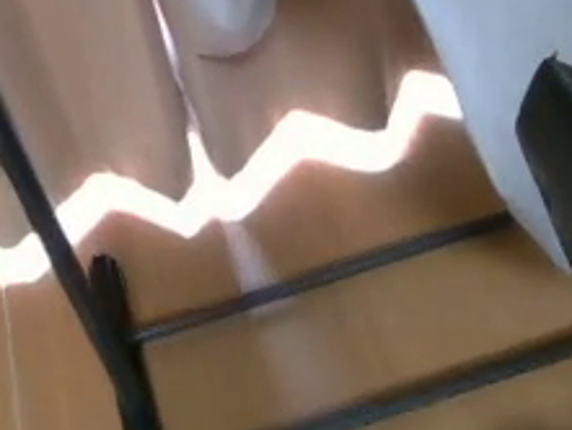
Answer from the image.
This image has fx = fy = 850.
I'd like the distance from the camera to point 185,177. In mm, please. Depth: 963 millimetres.
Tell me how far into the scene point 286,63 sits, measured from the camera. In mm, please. 949 millimetres, roughly.
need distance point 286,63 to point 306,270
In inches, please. About 9.2 inches.
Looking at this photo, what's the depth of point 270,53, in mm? I'd say 926 millimetres.
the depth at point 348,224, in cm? Somewhere near 99.6 centimetres.
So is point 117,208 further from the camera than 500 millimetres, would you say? Yep.
